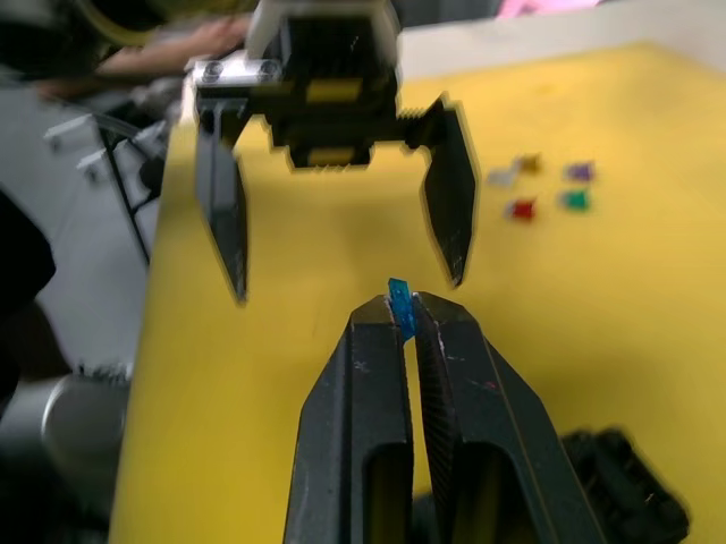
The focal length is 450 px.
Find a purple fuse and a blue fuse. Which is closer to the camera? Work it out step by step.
Purple fuse: at (579, 170), depth ≈ 31.9 cm
Blue fuse: at (399, 295), depth ≈ 10.0 cm
Comparison: 10.0 < 31.9
Closer to the camera: blue fuse
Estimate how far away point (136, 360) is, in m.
0.227
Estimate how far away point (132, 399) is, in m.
0.210
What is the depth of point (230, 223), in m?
0.145
